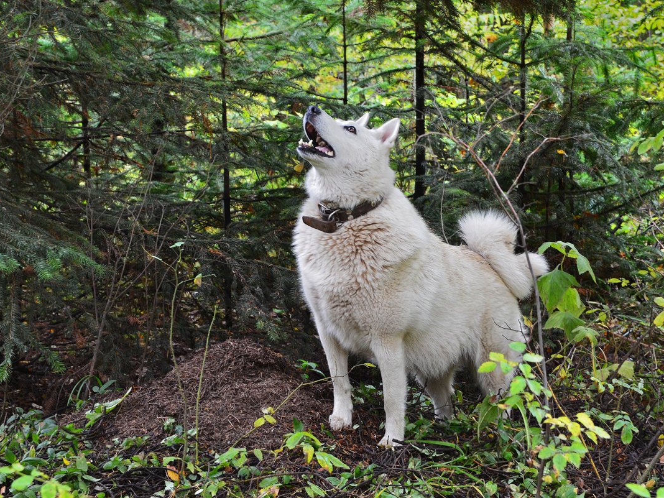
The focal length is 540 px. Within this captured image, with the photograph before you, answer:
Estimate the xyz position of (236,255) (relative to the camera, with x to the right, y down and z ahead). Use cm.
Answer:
(-83, 6, 467)

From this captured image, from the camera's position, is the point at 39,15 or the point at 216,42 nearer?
the point at 39,15

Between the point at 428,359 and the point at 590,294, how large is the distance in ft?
9.63

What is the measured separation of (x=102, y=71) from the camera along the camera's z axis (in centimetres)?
436

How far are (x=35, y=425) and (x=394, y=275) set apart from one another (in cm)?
235

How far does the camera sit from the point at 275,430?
3.08m

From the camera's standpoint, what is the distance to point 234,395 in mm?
3378

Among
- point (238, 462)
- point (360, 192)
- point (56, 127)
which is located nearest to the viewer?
point (238, 462)

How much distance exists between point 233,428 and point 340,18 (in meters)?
4.18

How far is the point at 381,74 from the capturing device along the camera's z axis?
222 inches

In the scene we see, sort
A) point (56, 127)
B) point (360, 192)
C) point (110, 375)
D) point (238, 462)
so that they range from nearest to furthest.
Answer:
1. point (238, 462)
2. point (360, 192)
3. point (110, 375)
4. point (56, 127)

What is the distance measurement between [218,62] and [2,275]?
3198mm

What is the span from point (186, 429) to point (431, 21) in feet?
14.3

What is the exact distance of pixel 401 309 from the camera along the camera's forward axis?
3.15m

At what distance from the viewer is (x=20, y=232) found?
3.33m

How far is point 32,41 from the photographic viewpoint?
4363mm

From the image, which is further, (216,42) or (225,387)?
(216,42)

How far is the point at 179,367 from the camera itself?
383cm

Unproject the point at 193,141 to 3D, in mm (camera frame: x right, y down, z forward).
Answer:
(-1316, -1019, 5113)

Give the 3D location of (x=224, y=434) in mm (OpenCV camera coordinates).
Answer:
(-610, 1048, 3050)

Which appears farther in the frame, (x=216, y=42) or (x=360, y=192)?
(x=216, y=42)

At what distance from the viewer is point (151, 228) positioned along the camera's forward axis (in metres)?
4.83

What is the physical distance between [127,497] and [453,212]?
3.51 m
